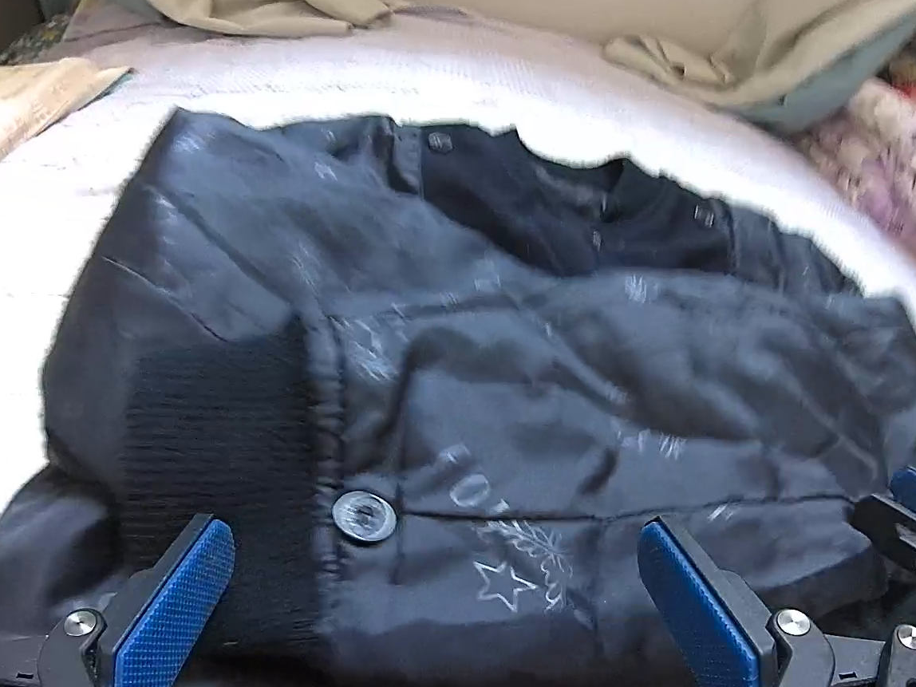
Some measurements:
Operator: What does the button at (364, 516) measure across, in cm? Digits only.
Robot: 1.6
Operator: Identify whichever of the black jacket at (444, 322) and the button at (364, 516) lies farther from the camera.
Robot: black jacket
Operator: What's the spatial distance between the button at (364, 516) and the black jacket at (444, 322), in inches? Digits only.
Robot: 2.7
